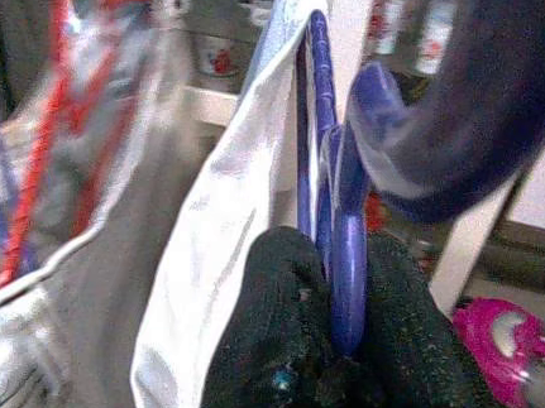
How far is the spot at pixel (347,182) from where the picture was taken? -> 2.8 in
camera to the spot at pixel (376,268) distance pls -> 3.0 in
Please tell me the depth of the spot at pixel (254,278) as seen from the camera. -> 2.8 in
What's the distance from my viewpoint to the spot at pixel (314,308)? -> 2.6 in
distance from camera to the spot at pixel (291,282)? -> 2.7 in
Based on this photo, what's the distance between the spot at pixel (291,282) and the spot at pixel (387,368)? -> 0.7 in
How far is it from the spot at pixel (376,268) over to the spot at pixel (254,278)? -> 0.7 in
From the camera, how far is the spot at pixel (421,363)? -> 2.4 in
